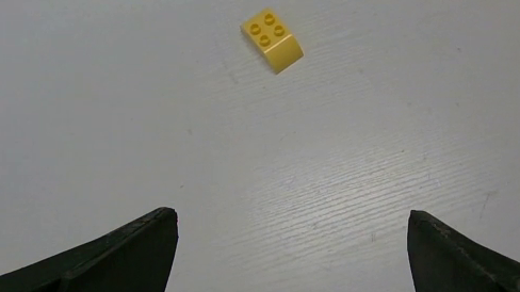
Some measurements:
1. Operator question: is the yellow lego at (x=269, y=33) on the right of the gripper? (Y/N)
N
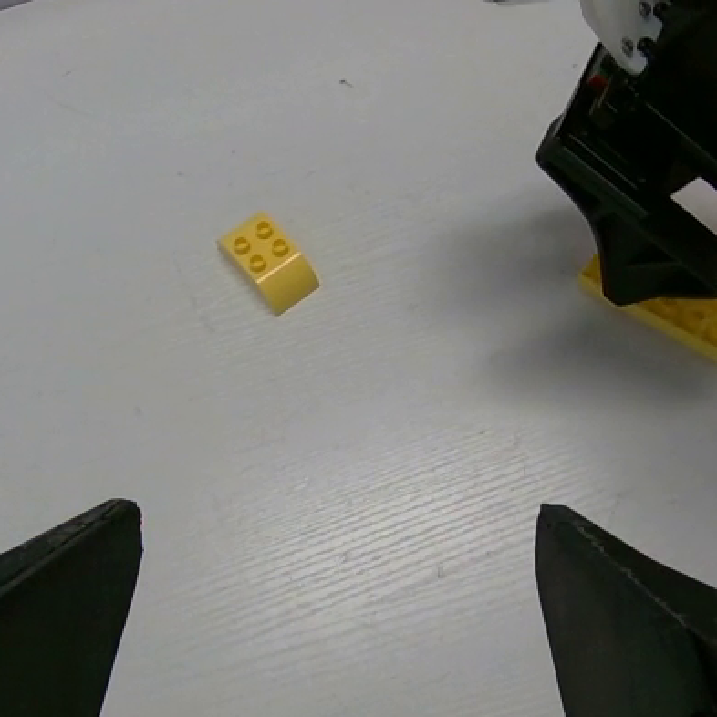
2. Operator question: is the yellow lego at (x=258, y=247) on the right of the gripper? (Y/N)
N
